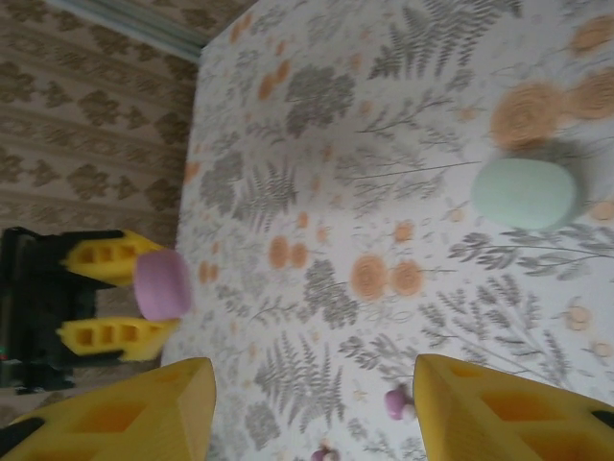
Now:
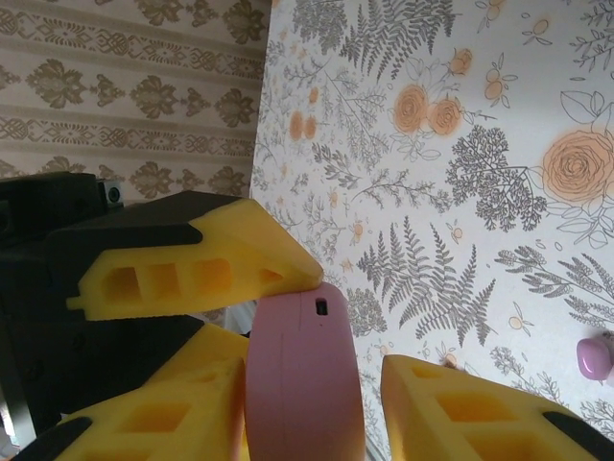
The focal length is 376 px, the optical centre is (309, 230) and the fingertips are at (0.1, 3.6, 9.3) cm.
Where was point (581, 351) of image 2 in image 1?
[387, 401]
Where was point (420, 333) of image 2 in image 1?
[303, 428]
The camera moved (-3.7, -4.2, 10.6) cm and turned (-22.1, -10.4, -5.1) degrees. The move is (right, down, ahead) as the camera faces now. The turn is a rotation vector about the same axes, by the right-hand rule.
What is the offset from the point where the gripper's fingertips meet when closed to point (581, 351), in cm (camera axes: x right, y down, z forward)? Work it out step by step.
Same point in image 1: (387, 401)
Lens distortion: small
Without the rotation = (387, 401) rotated by (22.1, 10.4, 5.1) degrees = (442, 258)
Shift in x = 442 - 581 = -139 px
Pixels from centre = 442 - 309 = 133 px
Depth = (focal length * move right - pixels from centre * move ahead) / shift = (376 * (-3.7) - 133 * 10.6) / (-139) = (-1391.2 - 1409.8) / (-139) = -2801 / (-139) = 20.2 cm
Right of the camera ≈ 14.9 cm
Down from the camera ≈ 6.6 cm
From the fingertips = (right, down, depth) - fingertips = (14.9, 6.6, 20.2) - (0.1, 3.6, 9.3) = (14.8, 3.0, 10.9) cm
Between the fingers? no
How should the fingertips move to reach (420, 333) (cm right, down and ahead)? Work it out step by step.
Same point in image 1: (303, 428)
Lens distortion: small
Without the rotation = (303, 428) rotated by (22.1, 10.4, 5.1) degrees = (360, 270)
Shift in y = 270 - 333 = -63 px
Pixels from centre = 270 - 230 = 40 px
Depth = (focal length * move down - pixels from centre * move ahead) / shift = (376 * (-4.2) - 40 * 10.6) / (-63) = (-1579.2 - 424) / (-63) = -2003.2 / (-63) = 31.8 cm
Right of the camera = (x - centre x) * depth / focal length = (420 - 309) * 31.8 / 376 = 9.4 cm
Down from the camera = (y - centre y) * depth / focal length = (333 - 230) * 31.8 / 376 = 8.7 cm
From the fingertips = (right, down, depth) - fingertips = (9.4, 8.7, 31.8) - (0.1, 3.6, 9.3) = (9.3, 5.1, 22.5) cm
Between the fingers? no
